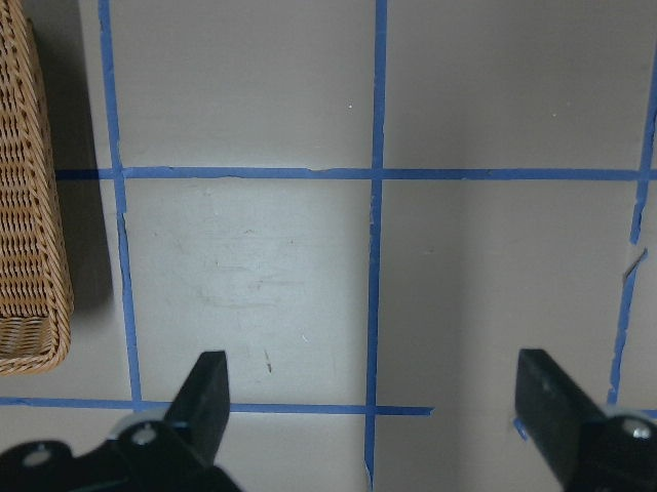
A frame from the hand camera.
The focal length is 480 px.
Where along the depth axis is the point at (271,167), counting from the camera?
around 44.2 centimeters

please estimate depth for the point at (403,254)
around 45.5 centimeters

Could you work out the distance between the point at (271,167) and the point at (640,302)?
around 37.1 centimeters

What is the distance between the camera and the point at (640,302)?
around 45.6 centimeters

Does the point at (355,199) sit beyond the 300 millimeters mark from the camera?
yes

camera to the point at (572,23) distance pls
around 40.7 centimeters

